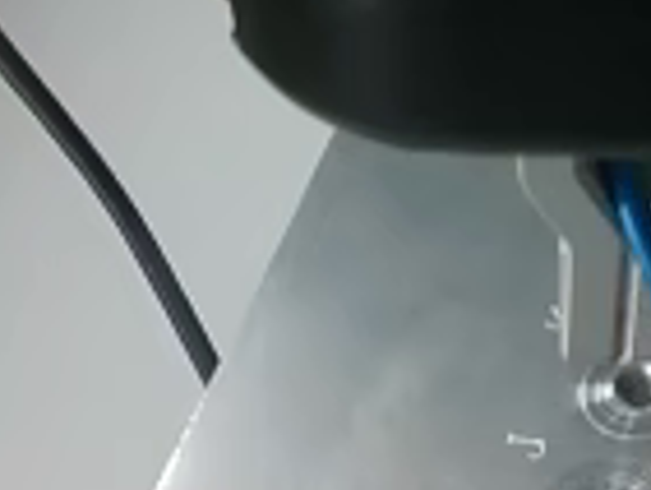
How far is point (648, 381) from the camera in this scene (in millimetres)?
175

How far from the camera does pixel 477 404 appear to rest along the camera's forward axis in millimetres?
182

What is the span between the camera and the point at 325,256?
0.210 metres

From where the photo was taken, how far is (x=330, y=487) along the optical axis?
0.598ft

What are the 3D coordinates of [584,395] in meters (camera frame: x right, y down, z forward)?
(0.033, 0.019, 0.177)

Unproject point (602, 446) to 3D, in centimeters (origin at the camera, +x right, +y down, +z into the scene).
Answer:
(3.4, 2.5, 17.1)

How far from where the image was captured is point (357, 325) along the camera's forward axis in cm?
19.8

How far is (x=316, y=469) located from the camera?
18.5 cm

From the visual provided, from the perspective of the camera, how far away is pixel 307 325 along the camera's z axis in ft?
0.663

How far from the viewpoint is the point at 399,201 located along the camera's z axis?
0.693 feet

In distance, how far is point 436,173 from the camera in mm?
212
